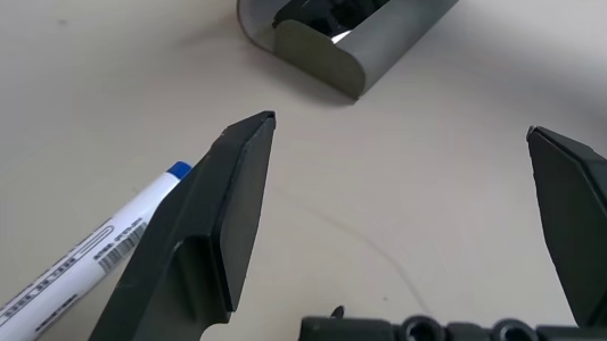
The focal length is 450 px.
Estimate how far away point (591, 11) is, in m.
0.362
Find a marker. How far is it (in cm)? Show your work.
Location: (38, 306)
Opposite edges: (75, 246), (103, 277)
Apparent span = sqrt((103 - 75)**2 + (277 - 246)**2) = 42 px
True span ~ 1.4 cm
Distance = focal length * true span / apparent span = 450 * 1.4 / 42 = 15.0 cm
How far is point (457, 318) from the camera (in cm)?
17.3
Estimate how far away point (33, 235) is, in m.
0.170
